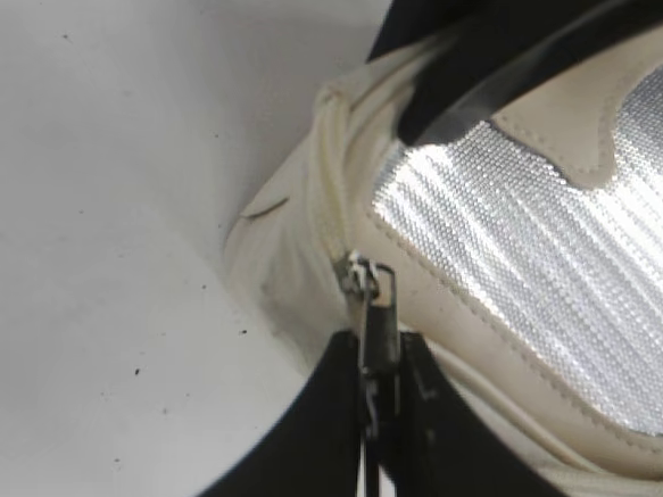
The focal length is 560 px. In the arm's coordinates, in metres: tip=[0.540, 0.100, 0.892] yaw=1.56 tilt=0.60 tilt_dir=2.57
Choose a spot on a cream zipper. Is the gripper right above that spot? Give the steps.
Cream zipper: pixel (333, 212)
Spot straight below the gripper: (265, 336)
Error right in the picture ≈ -0.013 m, after correcting for the viewing angle (in raw pixels, the point is right of the landing spot)
Error up in the picture ≈ 0.036 m
Picture right, in the arm's axes = (cos(yaw), sin(yaw)) = (cos(1.56), sin(1.56)) = (0.011, 1.000)
Picture up, in the arm's axes = (-sin(yaw), cos(yaw)) = (-1.000, 0.011)
Move = error right × picture right + error up × picture up = -0.013 × (0.011, 1.000) + 0.036 × (-1.000, 0.011) = (-0.036, -0.013) m
Target = tip + move = (0.540, 0.100) + (-0.036, -0.013) = (0.504, 0.087) m
Distance to move = √((-0.036)² + (-0.013)²) = 0.038 m
Lined up (within 0.02 m)? 0.038 ≥ 0.02, so no
